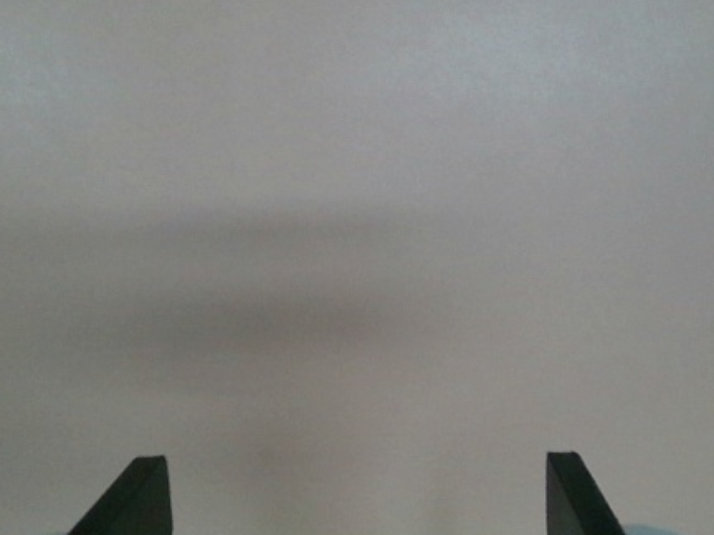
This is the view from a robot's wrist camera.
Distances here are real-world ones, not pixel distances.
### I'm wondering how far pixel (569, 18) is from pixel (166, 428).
about 58.6 cm

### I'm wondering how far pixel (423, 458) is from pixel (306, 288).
about 22.2 cm

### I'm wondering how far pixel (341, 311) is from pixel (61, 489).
about 37.6 cm

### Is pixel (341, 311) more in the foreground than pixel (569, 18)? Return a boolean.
false

